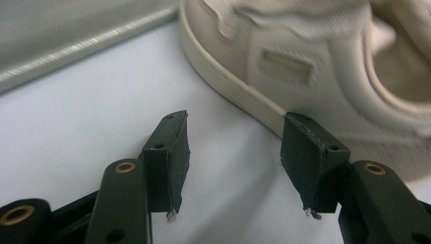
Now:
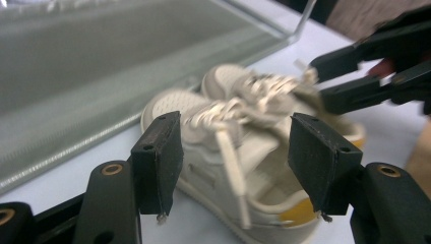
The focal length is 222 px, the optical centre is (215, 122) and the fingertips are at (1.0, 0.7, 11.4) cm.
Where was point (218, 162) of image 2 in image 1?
[325, 33]
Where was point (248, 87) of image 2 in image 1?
out of view
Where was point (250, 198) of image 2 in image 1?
[383, 89]
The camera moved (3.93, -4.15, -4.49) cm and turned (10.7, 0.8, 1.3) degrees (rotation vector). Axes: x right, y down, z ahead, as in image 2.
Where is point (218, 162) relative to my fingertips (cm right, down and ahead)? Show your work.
Match in image 1: (325, 33)
Lens distortion: small
With the camera's turn undone = (325, 33) rotated by (-10.7, -0.8, -1.3) degrees = (314, 76)
Disparity in x = 314 − 218 = 96 px
Pixels from centre = 314 − 215 = 99 px
Depth = (focal length × move right − pixels from centre × move ahead) / disparity = (222 × 3.93 − 99 × (-4.49)) / 96 = (872.46 − (-444.51)) / 96 = 1316.97 / 96 = 13.7 cm
Right of the camera = (x − centre x) × depth / focal length = (218 − 215) × 13.7 / 222 = 0.2 cm
Down from the camera = (y − centre y) × depth / focal length = (162 − 122) × 13.7 / 222 = 2.5 cm
Offset = (right, down, depth) − fingertips = (0.2, 2.5, 13.7) − (1.0, 0.7, 11.4) = (-0.8, 1.8, 2.3) cm
Would the fingertips close on that exact spot? no
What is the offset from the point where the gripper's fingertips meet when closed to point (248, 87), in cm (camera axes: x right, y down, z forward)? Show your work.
Match in image 1: out of view, so can't triangulate
Depth by eye ≈ 17.3 cm
Right of the camera = (x − centre x) × depth / focal length = (248 − 215) × 17.3 / 222 = 2.6 cm
Down from the camera = (y − centre y) × depth / focal length = (87 − 122) × 17.3 / 222 = -2.7 cm
Offset = (right, down, depth) − fingertips = (2.6, -2.7, 17.3) − (1.0, 0.7, 11.4) = (1.6, -3.4, 5.9) cm
Would the fingertips close on that exact spot? no
